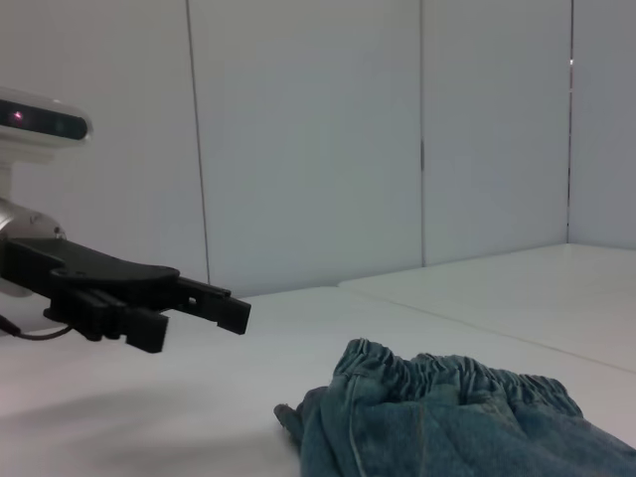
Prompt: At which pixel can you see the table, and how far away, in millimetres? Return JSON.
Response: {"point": [229, 388], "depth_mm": 518}

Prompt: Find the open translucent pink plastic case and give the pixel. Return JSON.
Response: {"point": null}

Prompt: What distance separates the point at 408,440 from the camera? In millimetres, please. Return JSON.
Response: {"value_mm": 343}

